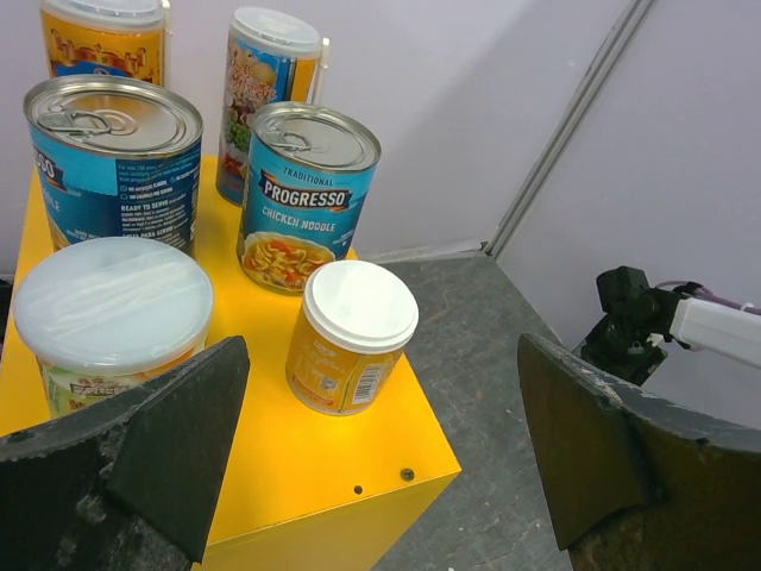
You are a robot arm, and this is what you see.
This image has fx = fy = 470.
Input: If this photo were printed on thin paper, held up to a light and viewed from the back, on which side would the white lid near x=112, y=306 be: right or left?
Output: Right
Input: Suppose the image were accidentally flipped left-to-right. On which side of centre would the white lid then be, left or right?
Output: Right
